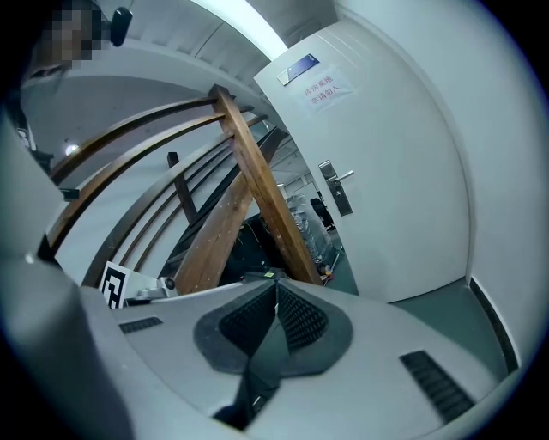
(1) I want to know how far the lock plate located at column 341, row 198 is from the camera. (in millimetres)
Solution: 704 millimetres.
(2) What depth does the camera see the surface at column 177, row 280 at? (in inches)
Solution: 17.3 inches.
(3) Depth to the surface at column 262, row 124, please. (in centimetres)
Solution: 305.2 centimetres.
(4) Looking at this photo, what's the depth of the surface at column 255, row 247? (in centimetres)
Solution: 139.9 centimetres.
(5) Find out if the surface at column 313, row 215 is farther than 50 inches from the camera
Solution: Yes.
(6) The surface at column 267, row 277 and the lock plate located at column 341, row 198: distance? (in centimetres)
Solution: 62.9 centimetres.
